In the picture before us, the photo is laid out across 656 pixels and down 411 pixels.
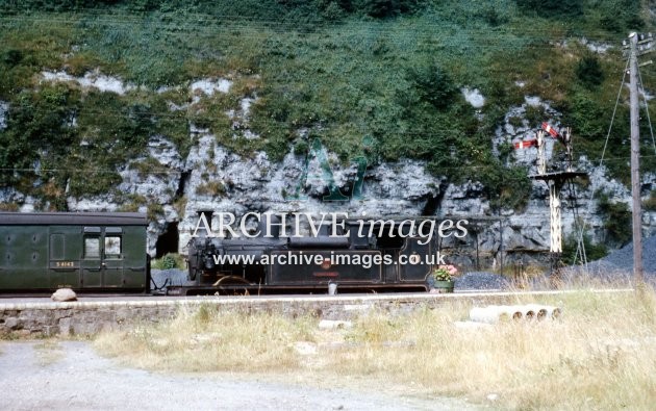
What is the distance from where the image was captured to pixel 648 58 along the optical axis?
46.7m

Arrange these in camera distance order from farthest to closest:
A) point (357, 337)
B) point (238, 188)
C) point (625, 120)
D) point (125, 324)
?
point (625, 120)
point (238, 188)
point (125, 324)
point (357, 337)

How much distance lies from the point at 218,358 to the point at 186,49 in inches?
1237

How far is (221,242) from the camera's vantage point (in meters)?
19.6

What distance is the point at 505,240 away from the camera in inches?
1351

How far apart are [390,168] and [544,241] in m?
8.41

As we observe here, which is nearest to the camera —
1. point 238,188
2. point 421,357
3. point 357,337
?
point 421,357

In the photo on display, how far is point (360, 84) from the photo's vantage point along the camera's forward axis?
39281 mm

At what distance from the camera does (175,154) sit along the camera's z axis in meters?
34.5

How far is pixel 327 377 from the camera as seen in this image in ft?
33.0

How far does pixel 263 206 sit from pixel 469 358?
2424cm

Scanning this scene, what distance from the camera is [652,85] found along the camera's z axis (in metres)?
42.6

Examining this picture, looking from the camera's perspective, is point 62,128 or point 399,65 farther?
point 399,65

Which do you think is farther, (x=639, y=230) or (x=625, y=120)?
(x=625, y=120)

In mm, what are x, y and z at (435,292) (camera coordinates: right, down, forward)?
(3038, 2466, 19500)

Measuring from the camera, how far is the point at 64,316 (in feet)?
50.5

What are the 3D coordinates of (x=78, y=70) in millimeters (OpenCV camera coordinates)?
(-13226, -7179, 36688)

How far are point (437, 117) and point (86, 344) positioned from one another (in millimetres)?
27008

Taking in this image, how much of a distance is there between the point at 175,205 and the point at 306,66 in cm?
1205

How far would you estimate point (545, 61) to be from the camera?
41.9 m

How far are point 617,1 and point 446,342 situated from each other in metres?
47.0

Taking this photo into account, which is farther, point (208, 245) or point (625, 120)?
point (625, 120)

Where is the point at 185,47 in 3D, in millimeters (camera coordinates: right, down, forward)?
(-8218, -9152, 40000)
